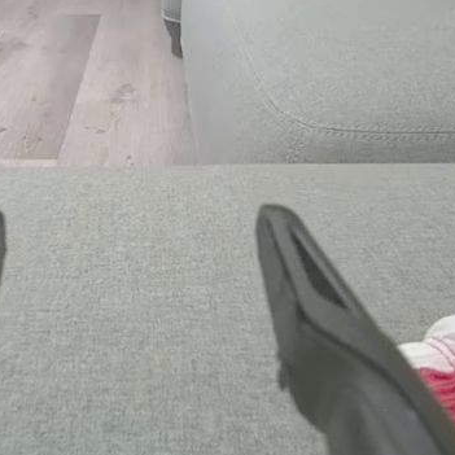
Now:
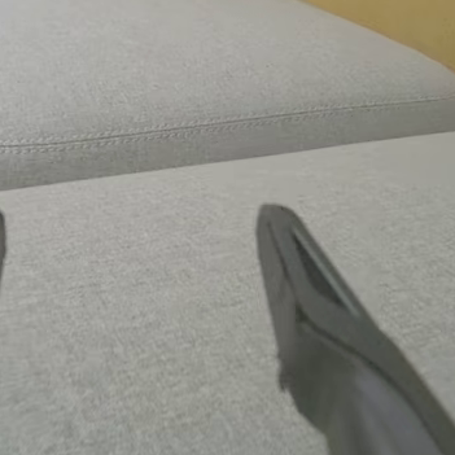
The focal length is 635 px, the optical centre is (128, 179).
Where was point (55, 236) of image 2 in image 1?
[433, 196]
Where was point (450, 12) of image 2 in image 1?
out of view
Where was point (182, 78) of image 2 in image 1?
out of view
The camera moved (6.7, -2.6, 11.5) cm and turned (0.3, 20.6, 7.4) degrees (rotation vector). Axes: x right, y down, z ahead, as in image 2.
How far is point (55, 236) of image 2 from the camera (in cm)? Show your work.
Same point in image 1: (433, 196)
Lens distortion: small
With the camera's turn undone = (433, 196) rotated by (-0.3, -20.6, -7.4) degrees = (185, 176)
Disparity in x = 185 - 55 = 130 px
Pixels from centre = 185 - 128 = 57 px
Depth = (focal length * move right - pixels from centre * move ahead) / disparity = (635 * 6.7 - 57 * 11.5) / 130 = (4254.5 - 655.5) / 130 = 3599 / 130 = 27.7 cm
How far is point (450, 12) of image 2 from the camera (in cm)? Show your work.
Same point in image 1: out of view, so can't triangulate
Depth ≈ 69.9 cm
